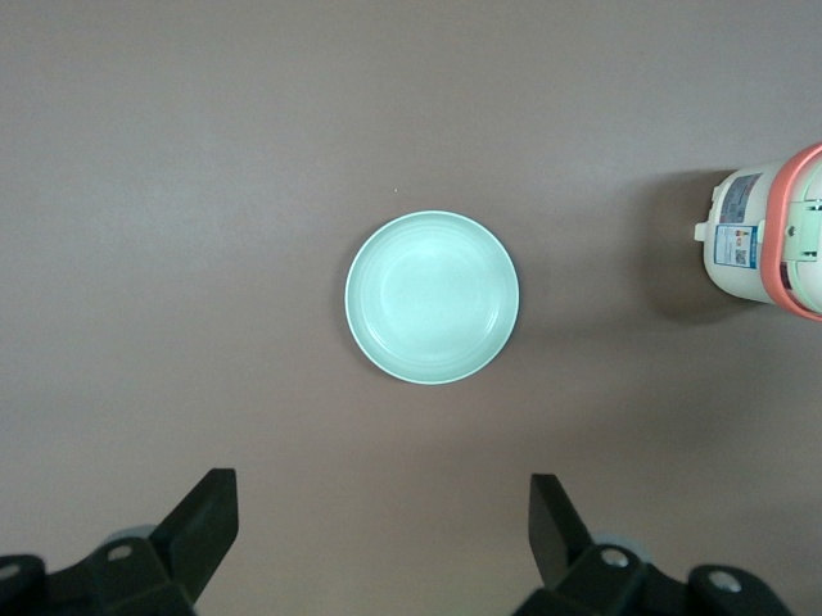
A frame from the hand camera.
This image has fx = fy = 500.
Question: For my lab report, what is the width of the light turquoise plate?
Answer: I'd put it at 19.0 cm.

